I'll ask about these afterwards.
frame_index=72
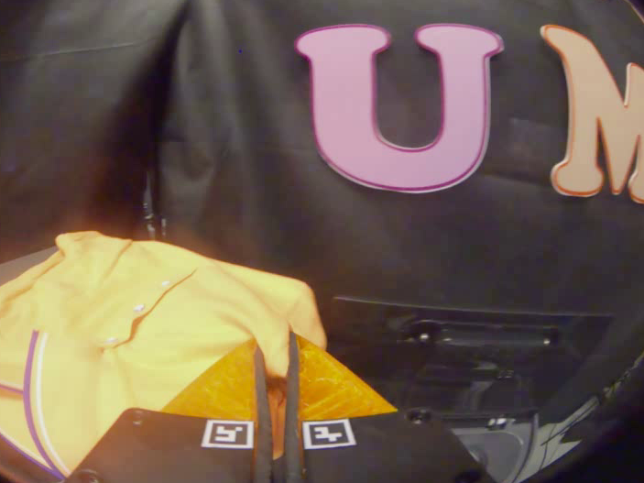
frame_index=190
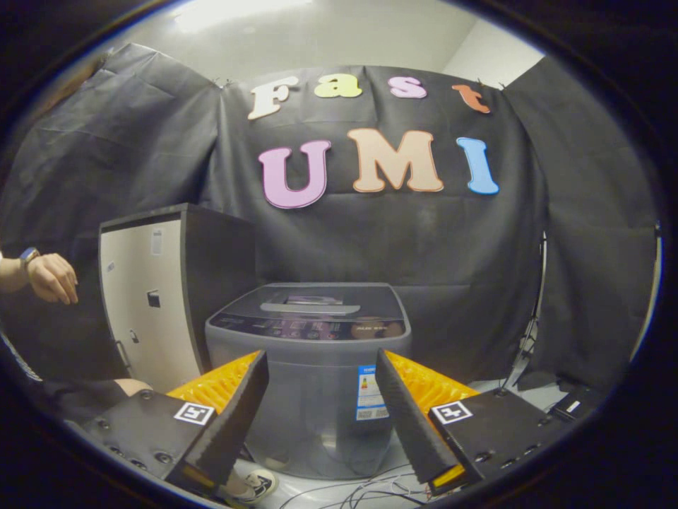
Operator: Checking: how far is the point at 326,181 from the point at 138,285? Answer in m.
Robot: 0.690 metres
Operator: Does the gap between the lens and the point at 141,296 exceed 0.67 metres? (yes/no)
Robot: no
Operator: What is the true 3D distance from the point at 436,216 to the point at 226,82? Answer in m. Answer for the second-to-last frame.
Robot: 0.431 metres
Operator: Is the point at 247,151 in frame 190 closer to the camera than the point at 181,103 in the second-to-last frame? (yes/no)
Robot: no
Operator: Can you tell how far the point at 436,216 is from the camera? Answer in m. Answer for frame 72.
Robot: 0.421 metres
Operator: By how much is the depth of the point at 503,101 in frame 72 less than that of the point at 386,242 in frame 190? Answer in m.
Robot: 0.477 metres
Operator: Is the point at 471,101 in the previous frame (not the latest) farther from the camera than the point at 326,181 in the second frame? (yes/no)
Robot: no
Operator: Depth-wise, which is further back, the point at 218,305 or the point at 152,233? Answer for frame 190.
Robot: the point at 218,305
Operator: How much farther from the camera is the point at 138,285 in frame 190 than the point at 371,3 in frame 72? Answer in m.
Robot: 0.055 metres
